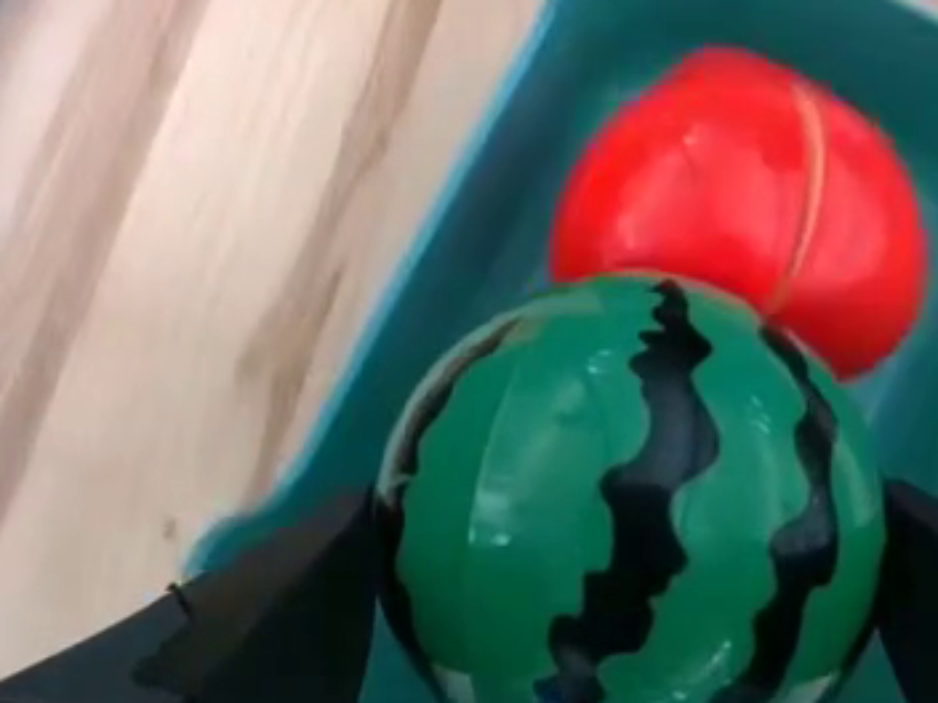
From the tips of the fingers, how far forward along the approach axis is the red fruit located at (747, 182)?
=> 0.026 meters
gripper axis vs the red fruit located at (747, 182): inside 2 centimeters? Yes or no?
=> no
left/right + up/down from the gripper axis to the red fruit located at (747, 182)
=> right by 0.019 meters / up by 0.038 meters
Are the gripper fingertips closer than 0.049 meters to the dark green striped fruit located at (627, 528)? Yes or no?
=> yes
